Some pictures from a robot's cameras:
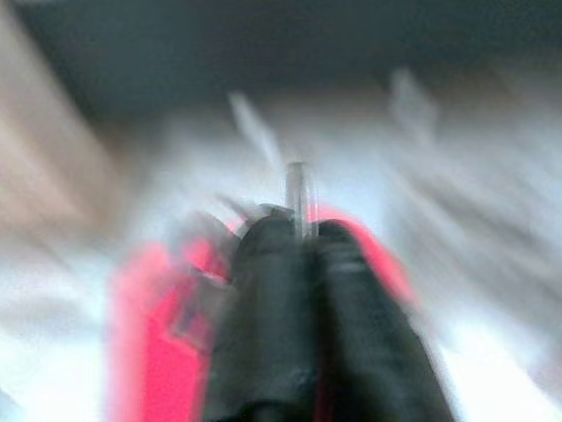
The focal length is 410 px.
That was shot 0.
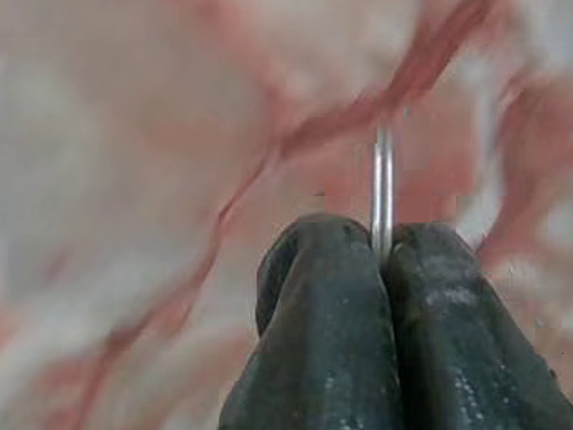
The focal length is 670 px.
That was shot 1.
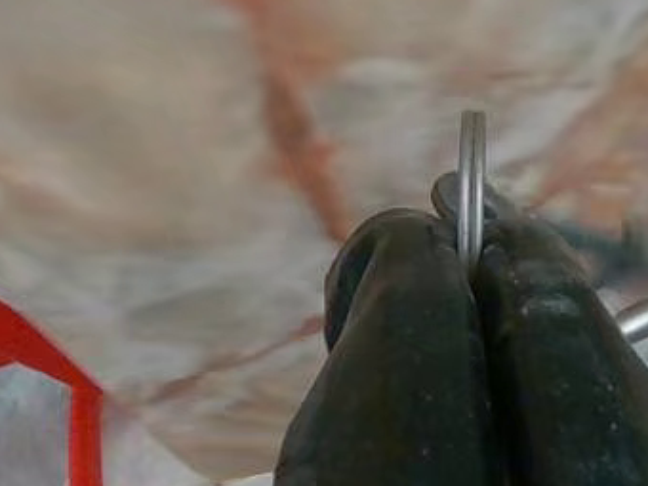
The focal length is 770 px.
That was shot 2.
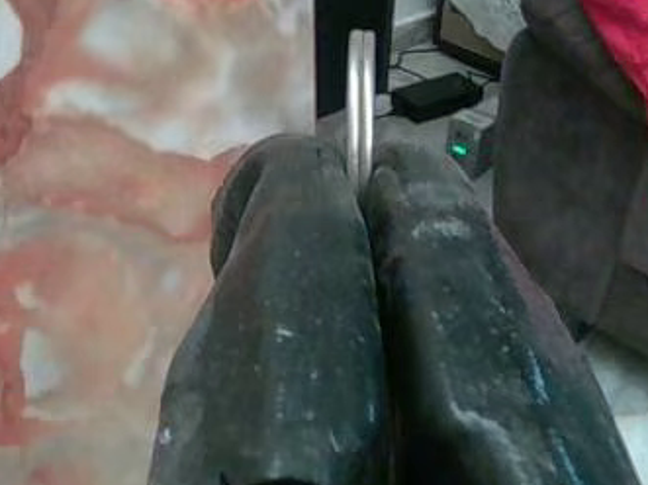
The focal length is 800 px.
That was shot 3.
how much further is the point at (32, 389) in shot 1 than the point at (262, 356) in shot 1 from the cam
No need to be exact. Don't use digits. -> Fifteen centimetres.
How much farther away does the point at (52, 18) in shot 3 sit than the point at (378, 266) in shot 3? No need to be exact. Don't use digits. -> Nineteen centimetres.
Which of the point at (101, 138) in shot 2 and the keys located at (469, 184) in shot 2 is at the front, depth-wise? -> The keys located at (469, 184) in shot 2.
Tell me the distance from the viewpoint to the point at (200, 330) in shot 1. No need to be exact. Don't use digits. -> Twenty-three centimetres.
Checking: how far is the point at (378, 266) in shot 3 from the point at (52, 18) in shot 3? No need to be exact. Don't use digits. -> Twenty-three centimetres.
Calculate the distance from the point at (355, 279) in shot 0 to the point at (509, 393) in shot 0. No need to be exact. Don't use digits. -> Seventy-six centimetres.
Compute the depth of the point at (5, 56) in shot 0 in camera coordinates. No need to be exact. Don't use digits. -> Seventy-four centimetres.
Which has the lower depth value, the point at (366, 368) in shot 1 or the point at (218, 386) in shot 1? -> The point at (366, 368) in shot 1.
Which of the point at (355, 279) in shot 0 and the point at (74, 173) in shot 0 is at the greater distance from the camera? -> The point at (74, 173) in shot 0.
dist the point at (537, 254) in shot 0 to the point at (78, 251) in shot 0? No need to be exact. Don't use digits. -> Ninety-seven centimetres.
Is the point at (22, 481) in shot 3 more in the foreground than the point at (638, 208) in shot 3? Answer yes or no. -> Yes.
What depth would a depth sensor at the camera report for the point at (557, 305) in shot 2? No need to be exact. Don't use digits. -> Seven centimetres.
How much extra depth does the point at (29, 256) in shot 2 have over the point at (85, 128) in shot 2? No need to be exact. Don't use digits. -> Five centimetres.
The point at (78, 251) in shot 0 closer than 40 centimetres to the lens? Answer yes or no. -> No.
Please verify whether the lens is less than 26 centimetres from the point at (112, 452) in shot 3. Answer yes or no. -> No.
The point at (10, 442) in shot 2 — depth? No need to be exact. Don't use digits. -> Eighty-five centimetres.
